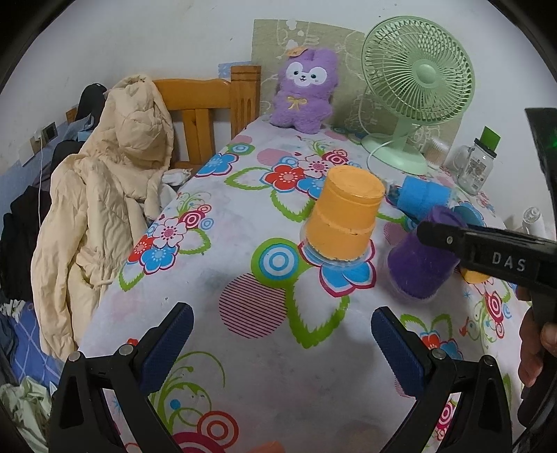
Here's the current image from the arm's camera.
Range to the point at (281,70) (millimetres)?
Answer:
379 mm
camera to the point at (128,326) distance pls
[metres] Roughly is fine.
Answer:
0.14 m
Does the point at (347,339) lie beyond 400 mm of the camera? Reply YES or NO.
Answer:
NO
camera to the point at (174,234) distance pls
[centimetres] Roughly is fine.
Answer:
22 cm
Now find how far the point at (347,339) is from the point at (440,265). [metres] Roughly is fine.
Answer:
0.10 m
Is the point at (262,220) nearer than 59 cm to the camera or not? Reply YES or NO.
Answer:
YES
